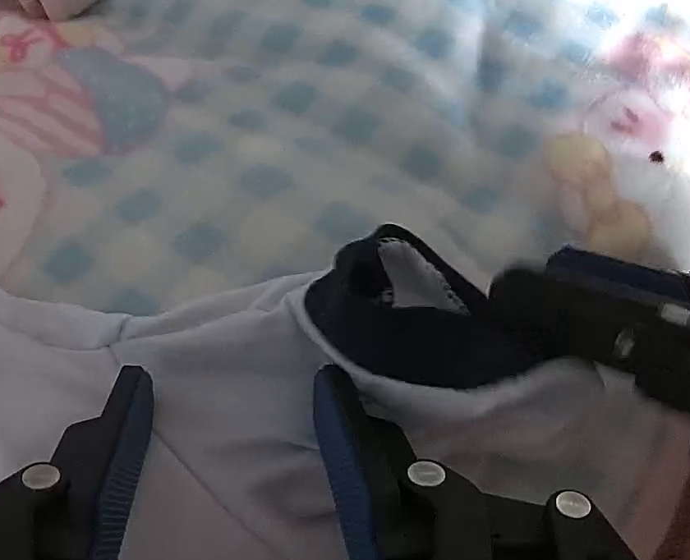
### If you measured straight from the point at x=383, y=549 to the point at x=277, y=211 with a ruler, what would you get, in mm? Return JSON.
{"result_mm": 114}

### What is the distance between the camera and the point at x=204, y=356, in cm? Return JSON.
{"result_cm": 13}

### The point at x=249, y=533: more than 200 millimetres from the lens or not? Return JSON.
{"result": false}

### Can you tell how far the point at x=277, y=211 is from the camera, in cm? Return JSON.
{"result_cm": 16}

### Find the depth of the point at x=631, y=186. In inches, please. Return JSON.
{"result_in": 7}

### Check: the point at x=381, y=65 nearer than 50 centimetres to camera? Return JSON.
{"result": true}

